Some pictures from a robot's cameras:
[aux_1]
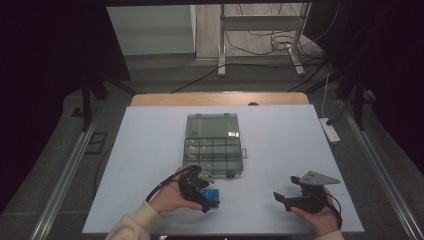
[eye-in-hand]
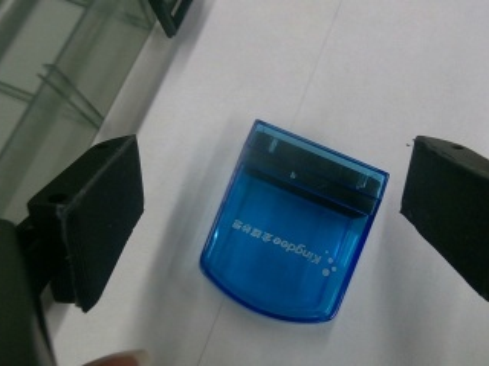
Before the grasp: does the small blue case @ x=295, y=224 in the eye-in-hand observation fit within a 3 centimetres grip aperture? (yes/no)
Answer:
No.
